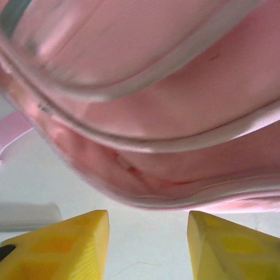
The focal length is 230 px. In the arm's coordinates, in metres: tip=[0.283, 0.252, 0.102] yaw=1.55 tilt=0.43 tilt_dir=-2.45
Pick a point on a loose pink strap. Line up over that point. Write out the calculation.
Loose pink strap: pixel (3, 140)
Going straight down, the gripper lands at: (180, 168)
Error right in the picture: about -0.171 m
Error up in the picture: about 0.013 m
Picture right, in the arm's axes = (cos(yaw), sin(yaw)) = (cos(1.55), sin(1.55)) = (0.021, 1.000)
Picture up, in the arm's axes = (-sin(yaw), cos(yaw)) = (-1.000, 0.021)
Move = error right * picture right + error up * picture up = -0.171 * (0.021, 1.000) + 0.013 * (-1.000, 0.021) = (-0.017, -0.171) m
Goal = tip + move = (0.283, 0.252) + (-0.017, -0.171) = (0.266, 0.081) m
Length of the move = sqrt((-0.017)^2 + (-0.171)^2) = 0.172 m
Lined up already (within 0.02 m)? 0.172 >= 0.02, so no
